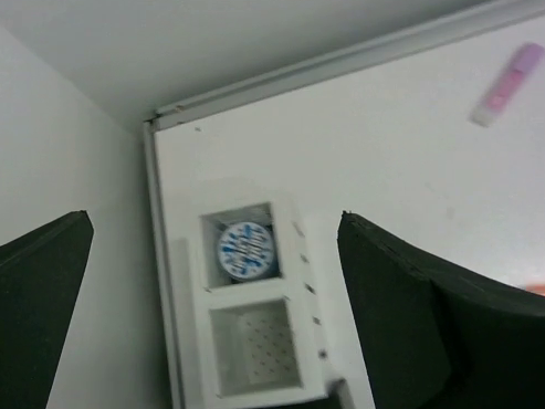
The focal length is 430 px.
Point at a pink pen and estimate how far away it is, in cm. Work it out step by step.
Pixel: (531, 53)
Edges: (478, 123), (537, 44)
Size in the image = √((537 - 478)² + (123 - 44)²) = 99 px
Real size ≈ 12.1 cm
Depth = focal length × real size / size in the image = 430 × 12.1 / 99 = 52.6 cm
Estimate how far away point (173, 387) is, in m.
0.520
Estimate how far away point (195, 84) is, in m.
0.676
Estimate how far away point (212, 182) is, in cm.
59.3
